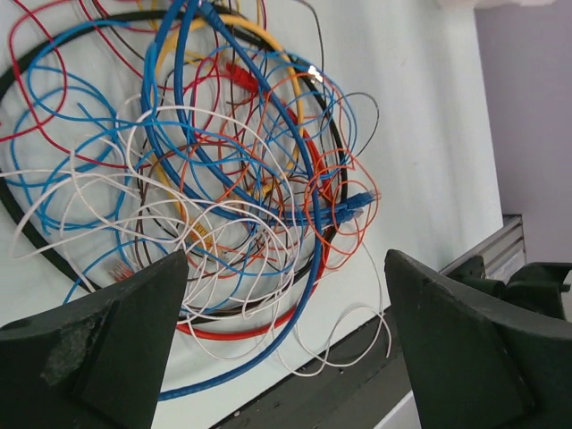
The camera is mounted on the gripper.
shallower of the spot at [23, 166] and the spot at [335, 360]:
the spot at [23, 166]
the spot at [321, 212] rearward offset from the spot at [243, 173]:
66 mm
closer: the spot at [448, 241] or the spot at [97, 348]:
the spot at [97, 348]
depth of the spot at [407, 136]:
468 mm
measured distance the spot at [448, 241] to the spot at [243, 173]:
384 mm
